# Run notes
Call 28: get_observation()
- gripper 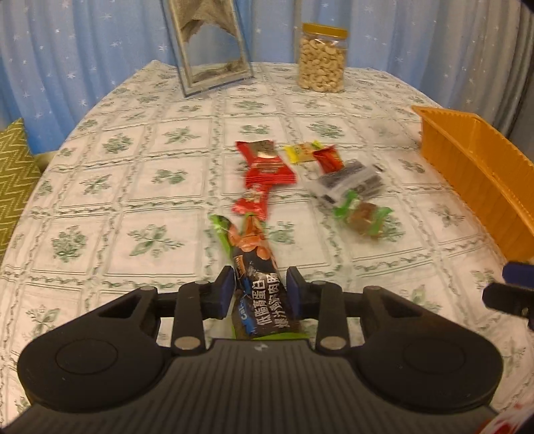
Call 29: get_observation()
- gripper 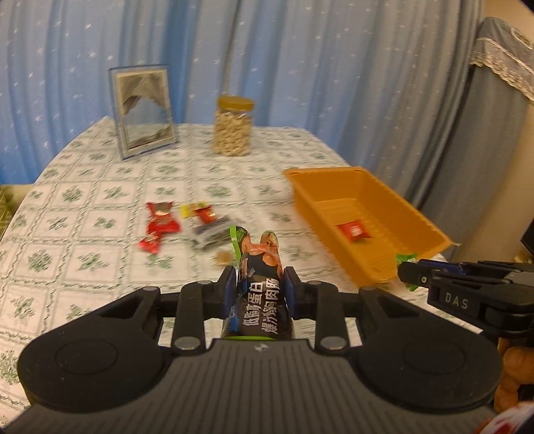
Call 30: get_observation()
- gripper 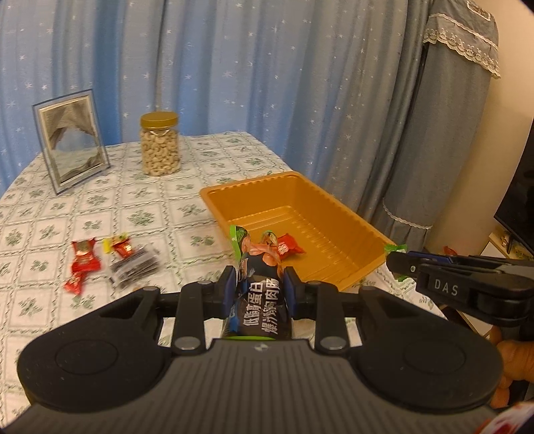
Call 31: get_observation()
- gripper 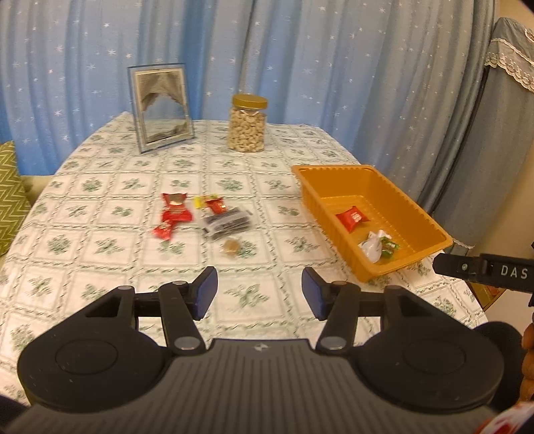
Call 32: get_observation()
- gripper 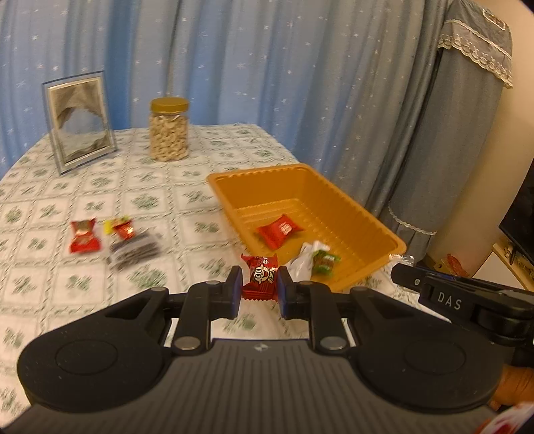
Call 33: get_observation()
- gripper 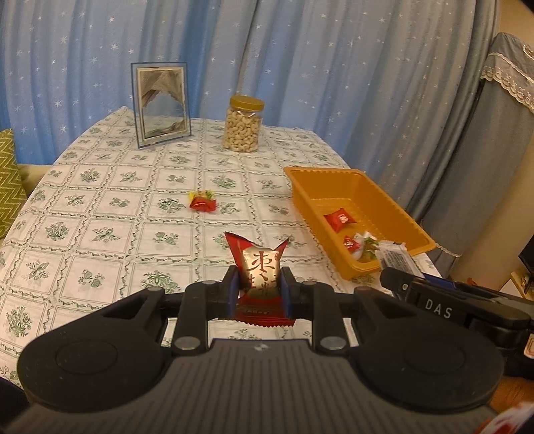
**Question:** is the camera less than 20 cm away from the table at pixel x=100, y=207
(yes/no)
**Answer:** no

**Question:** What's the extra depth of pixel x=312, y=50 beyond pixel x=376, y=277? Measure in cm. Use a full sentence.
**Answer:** Depth-wise, pixel x=312, y=50 exceeds pixel x=376, y=277 by 40 cm.

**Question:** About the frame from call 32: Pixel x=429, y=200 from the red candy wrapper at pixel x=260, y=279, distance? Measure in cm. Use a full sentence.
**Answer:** The estimated distance from the red candy wrapper at pixel x=260, y=279 to pixel x=429, y=200 is 130 cm.

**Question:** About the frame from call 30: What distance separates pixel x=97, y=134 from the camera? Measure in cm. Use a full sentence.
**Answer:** The scene depth at pixel x=97, y=134 is 51 cm.

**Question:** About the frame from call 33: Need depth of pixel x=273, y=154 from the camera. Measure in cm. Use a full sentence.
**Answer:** The scene depth at pixel x=273, y=154 is 68 cm.

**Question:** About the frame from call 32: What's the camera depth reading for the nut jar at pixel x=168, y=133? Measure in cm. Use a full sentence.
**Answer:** The depth of the nut jar at pixel x=168, y=133 is 52 cm.

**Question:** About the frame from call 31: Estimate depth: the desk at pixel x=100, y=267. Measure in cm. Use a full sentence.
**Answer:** From the lens, the desk at pixel x=100, y=267 is about 29 cm away.

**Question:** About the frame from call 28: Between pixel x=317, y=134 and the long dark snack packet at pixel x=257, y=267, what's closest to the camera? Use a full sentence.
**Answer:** Of the long dark snack packet at pixel x=257, y=267 and pixel x=317, y=134, the one nearer the lens is the long dark snack packet at pixel x=257, y=267.

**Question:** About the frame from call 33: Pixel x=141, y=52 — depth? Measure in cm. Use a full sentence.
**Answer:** The depth of pixel x=141, y=52 is 68 cm.

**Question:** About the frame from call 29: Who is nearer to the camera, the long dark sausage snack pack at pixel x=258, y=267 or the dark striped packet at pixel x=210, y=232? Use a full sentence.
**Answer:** Comparing how far the long dark sausage snack pack at pixel x=258, y=267 and the dark striped packet at pixel x=210, y=232 are from the camera, the nearer is the long dark sausage snack pack.

